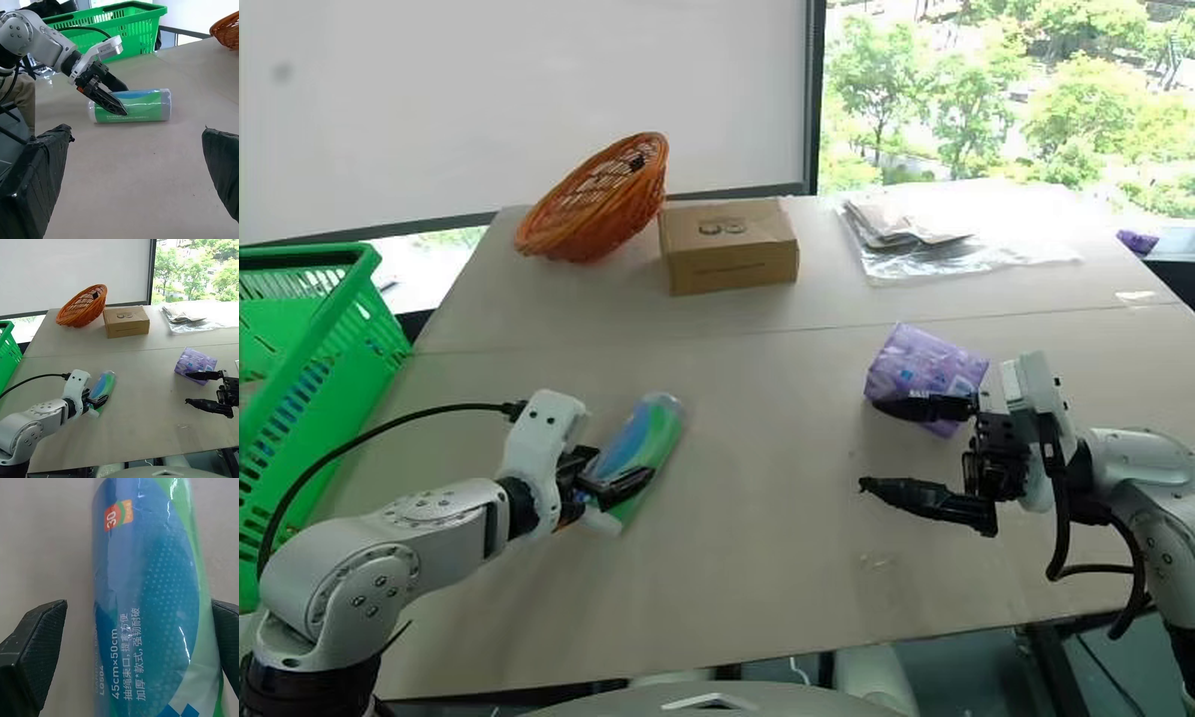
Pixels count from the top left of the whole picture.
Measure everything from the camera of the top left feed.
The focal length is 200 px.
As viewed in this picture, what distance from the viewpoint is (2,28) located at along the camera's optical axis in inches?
12.02

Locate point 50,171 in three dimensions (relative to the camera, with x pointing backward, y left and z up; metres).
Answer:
(-0.073, 0.026, -0.020)

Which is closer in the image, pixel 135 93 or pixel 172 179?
pixel 172 179

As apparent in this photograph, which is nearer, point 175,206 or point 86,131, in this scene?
point 175,206

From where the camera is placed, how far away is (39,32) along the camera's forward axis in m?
0.31

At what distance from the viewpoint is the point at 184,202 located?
0.23 m

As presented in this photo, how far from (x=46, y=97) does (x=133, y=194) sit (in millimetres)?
352

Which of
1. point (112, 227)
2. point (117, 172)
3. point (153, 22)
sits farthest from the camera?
point (153, 22)

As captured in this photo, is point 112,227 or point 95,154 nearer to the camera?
point 112,227

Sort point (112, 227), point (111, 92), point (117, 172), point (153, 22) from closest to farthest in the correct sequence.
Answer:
1. point (112, 227)
2. point (117, 172)
3. point (111, 92)
4. point (153, 22)

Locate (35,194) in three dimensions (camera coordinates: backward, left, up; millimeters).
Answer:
(-60, 26, -23)

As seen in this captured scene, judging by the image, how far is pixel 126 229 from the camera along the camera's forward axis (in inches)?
8.50

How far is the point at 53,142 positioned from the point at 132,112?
0.28 metres

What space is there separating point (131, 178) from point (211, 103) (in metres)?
0.23

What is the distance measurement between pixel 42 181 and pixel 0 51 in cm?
34.3

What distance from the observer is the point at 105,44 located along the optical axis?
1.055ft

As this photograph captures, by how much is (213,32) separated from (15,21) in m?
0.51

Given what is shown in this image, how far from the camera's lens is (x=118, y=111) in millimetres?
341

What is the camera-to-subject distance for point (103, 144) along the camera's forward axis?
32.8 centimetres

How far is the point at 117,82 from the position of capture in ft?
1.29

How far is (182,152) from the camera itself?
0.29 meters

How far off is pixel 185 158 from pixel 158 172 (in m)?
0.05

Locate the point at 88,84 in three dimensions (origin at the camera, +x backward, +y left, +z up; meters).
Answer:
(-0.325, 0.051, 0.057)
